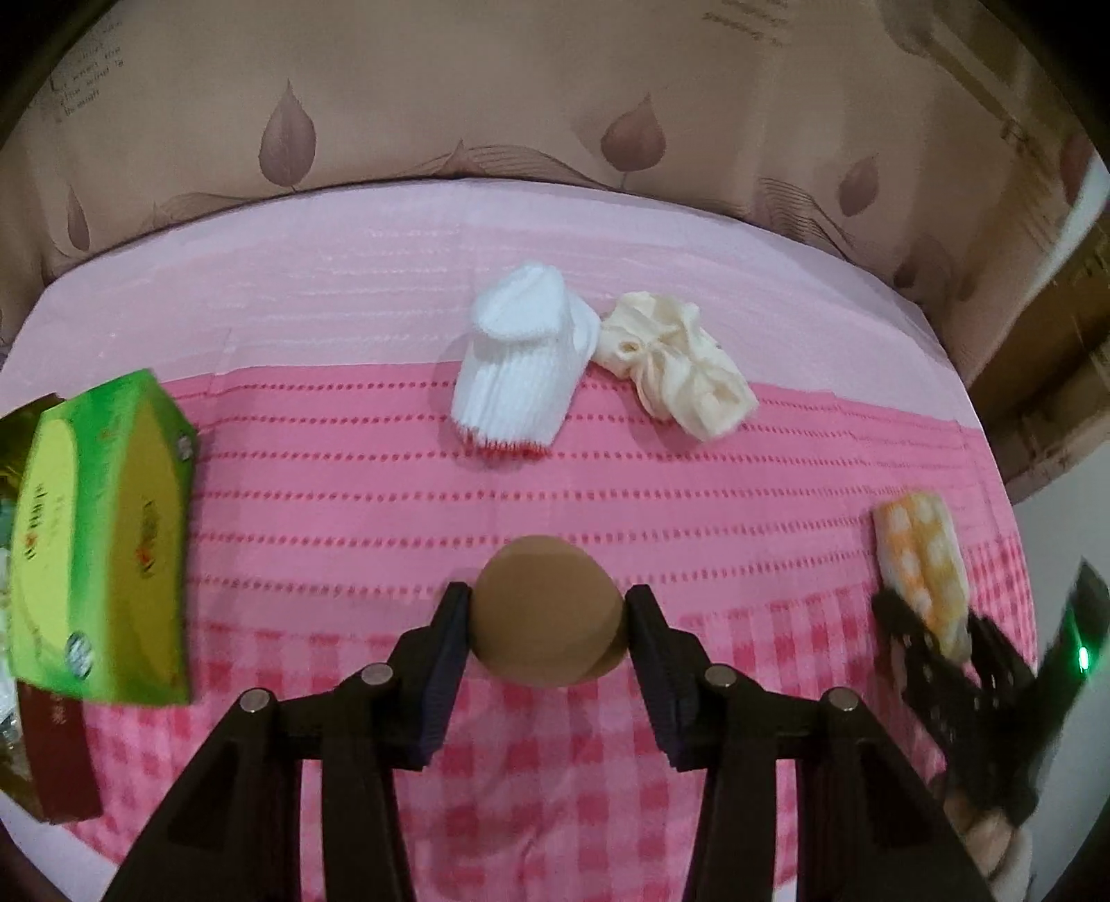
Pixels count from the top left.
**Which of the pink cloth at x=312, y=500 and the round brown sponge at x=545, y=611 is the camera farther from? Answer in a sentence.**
The pink cloth is the more distant one.

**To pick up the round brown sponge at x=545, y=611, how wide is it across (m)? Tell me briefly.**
The round brown sponge at x=545, y=611: about 0.040 m.

